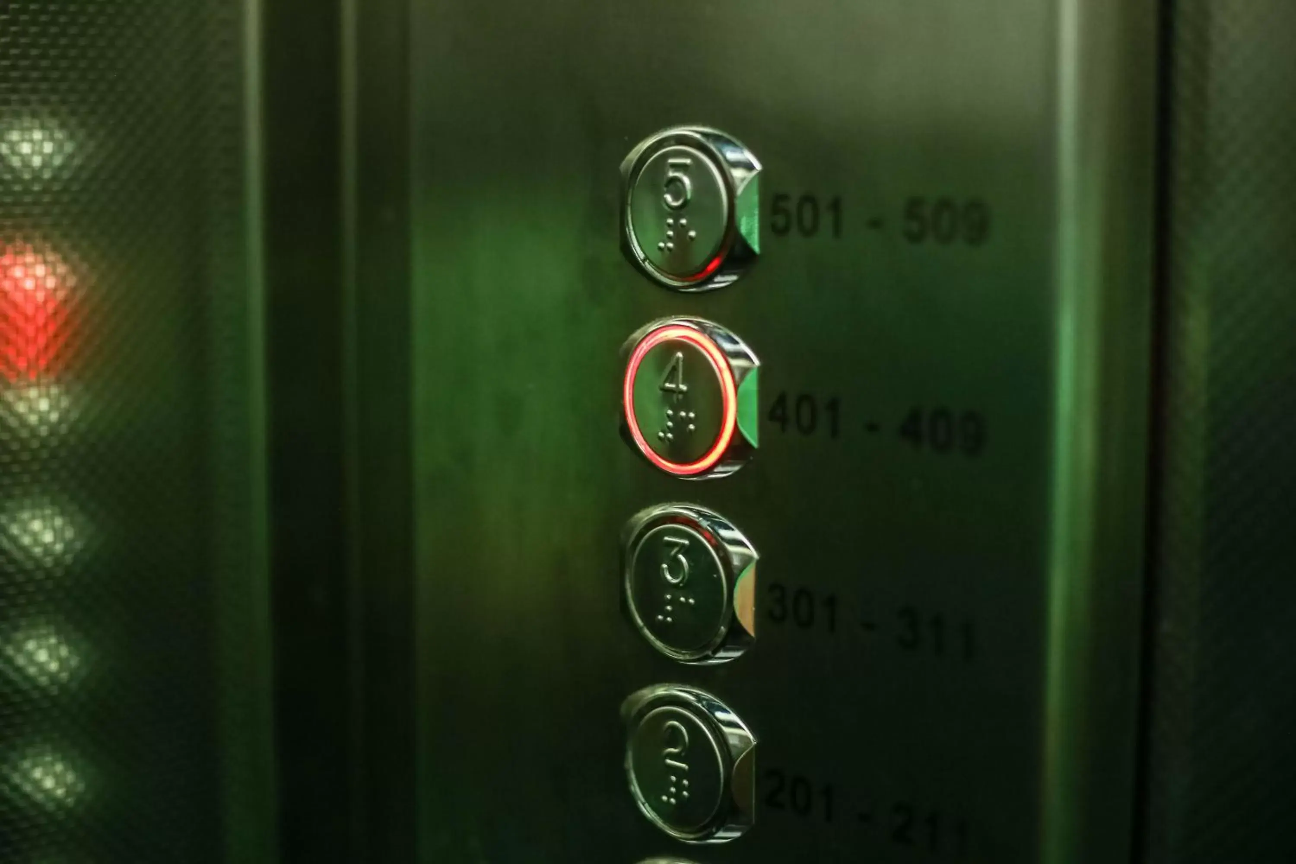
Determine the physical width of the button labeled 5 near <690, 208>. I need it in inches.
About 1.3 in across.

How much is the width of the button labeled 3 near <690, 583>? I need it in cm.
I'd say 3.4 cm.

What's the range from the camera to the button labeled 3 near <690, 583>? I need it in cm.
It's about 47.8 cm away.

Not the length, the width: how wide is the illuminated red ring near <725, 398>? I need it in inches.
About 1.2 in, judging by the image.

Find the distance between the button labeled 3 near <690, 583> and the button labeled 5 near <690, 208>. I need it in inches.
About 3.0 in, straight-line.

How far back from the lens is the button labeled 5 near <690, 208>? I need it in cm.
Depth: 46.3 cm.

